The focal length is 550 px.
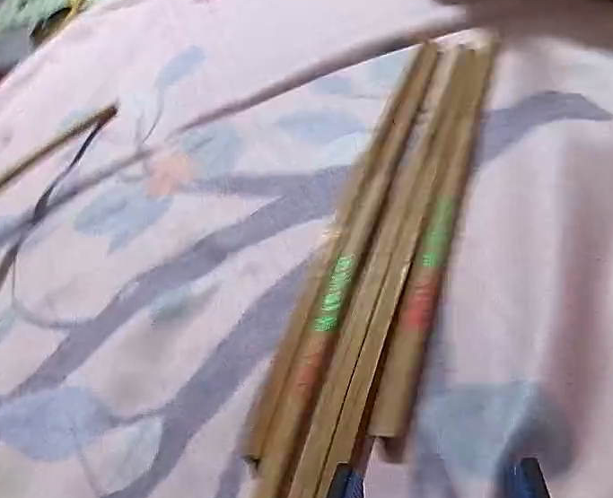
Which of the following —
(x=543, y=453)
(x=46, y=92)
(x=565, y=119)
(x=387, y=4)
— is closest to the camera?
(x=543, y=453)

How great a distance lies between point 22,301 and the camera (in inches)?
8.13

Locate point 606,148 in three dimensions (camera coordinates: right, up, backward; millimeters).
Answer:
(106, 40, -178)

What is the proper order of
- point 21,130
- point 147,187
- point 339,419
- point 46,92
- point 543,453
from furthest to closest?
point 46,92, point 21,130, point 147,187, point 339,419, point 543,453

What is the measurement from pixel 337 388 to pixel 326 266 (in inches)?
1.69

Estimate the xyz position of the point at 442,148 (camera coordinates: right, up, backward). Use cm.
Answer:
(4.7, 3.7, -19.4)

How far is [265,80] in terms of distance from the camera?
263 millimetres

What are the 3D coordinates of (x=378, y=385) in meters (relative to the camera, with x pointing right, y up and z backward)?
(0.019, -0.036, -0.142)

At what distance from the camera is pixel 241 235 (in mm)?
193

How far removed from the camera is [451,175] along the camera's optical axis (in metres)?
0.183

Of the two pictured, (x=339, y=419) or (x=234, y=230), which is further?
(x=234, y=230)

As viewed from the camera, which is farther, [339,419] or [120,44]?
[120,44]

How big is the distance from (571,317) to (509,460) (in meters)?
0.045

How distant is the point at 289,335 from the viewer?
0.159m

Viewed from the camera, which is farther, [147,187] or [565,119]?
[147,187]

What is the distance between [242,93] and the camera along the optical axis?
0.851ft

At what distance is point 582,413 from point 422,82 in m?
0.159

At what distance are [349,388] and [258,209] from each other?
0.081 meters

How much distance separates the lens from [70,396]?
16.8cm

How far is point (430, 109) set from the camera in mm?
213

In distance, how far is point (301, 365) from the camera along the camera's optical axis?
150 mm

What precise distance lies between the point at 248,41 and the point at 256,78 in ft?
0.160

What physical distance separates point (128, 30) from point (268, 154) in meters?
0.231
